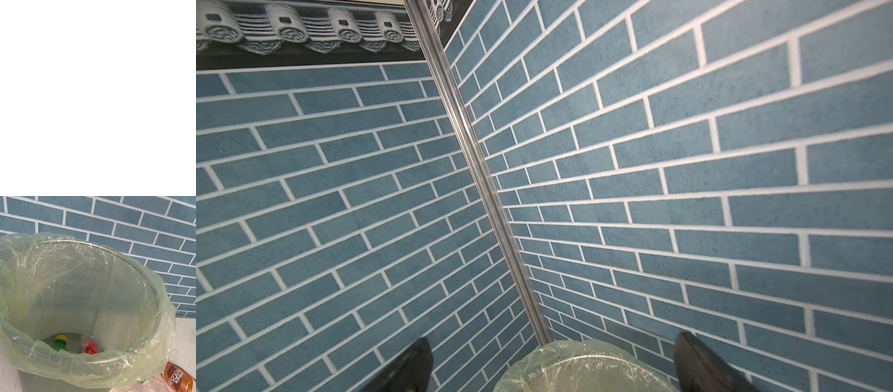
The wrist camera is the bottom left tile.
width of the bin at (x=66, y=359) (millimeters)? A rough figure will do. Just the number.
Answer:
269
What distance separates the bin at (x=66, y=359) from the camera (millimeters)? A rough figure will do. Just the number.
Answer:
202
